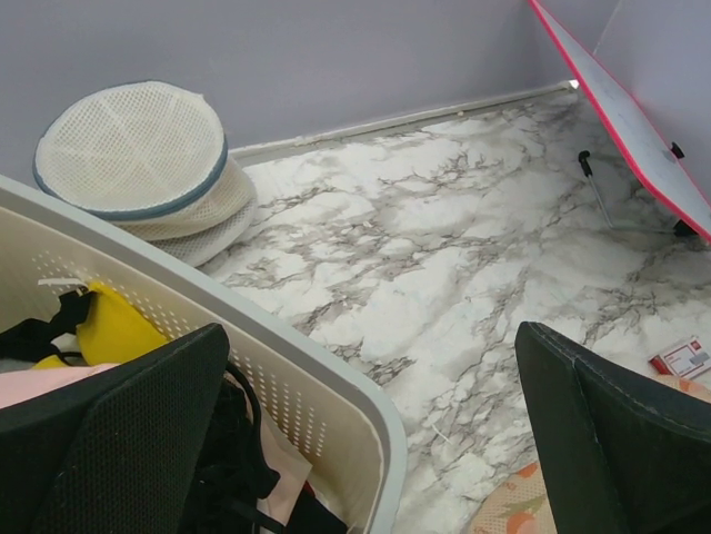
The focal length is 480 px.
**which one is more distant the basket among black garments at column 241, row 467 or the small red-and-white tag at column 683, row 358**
small red-and-white tag

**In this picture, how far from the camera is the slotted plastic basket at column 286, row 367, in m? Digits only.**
0.288

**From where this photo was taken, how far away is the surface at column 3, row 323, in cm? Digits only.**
41.6

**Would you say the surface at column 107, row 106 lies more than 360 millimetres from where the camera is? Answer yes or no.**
Yes

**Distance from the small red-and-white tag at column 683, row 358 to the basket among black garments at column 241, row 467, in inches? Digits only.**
18.7

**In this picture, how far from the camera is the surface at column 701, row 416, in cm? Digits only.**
7.0

